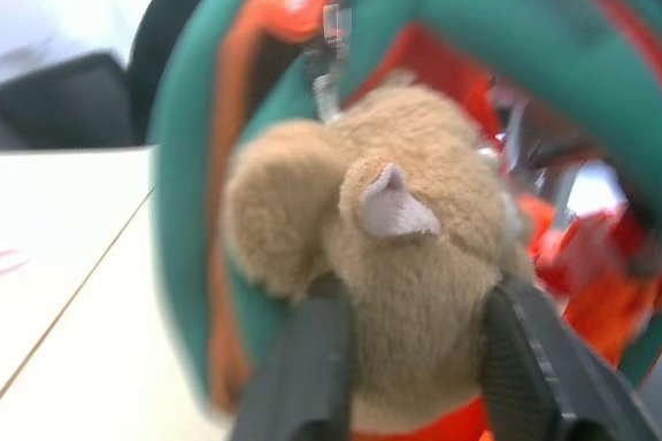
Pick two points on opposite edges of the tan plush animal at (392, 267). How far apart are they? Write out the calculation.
Physical size ≈ 6.3 cm
Edge pixels: (321, 124), (460, 405)
Size in the image = sqrt((460 - 321)^2 + (405 - 124)^2) = 313 px
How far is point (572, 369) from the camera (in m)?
0.064
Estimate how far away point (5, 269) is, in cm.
40.7
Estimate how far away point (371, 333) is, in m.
0.084
